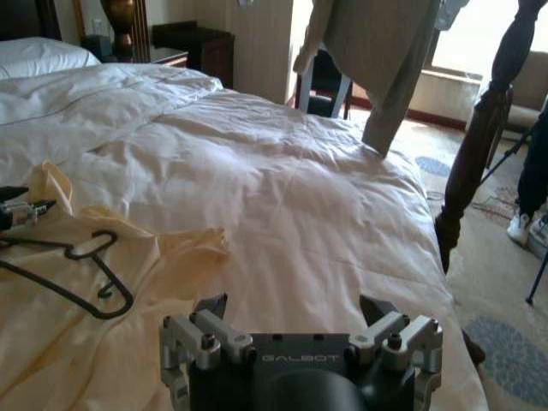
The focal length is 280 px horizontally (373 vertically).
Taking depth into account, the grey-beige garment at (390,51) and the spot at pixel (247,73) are 2.478 m apart.
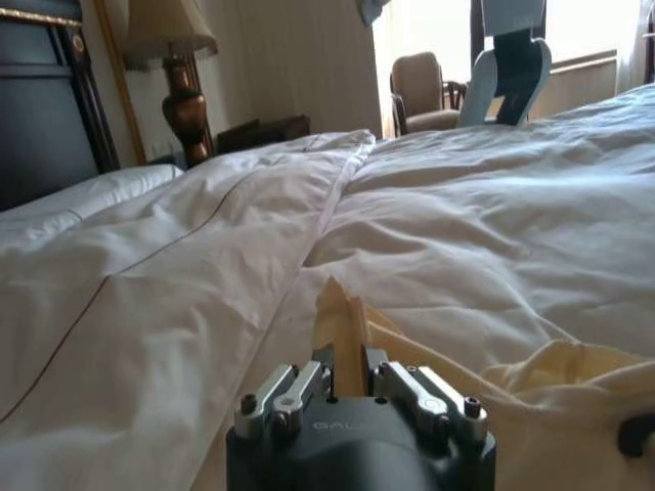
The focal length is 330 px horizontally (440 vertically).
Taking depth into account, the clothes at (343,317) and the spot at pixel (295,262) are 0.222 m apart.
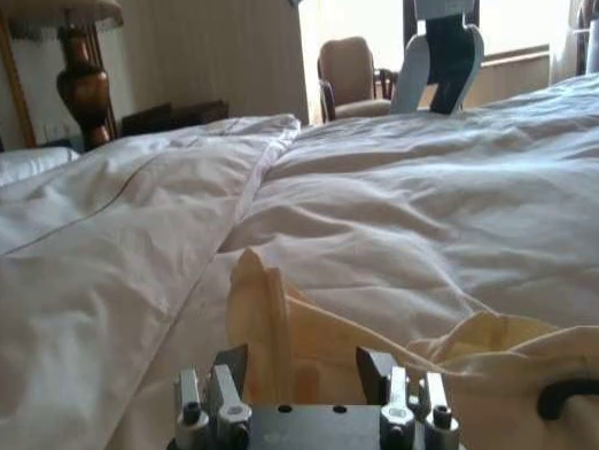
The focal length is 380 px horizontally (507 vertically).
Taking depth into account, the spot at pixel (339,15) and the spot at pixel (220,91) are 1.255 m apart.
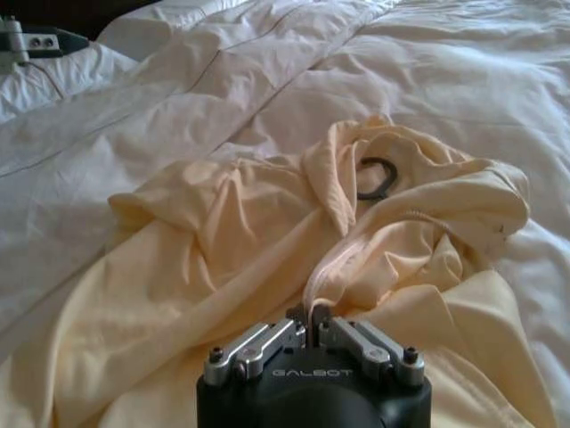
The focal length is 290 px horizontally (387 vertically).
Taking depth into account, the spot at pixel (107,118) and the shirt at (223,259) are 0.419 m apart.
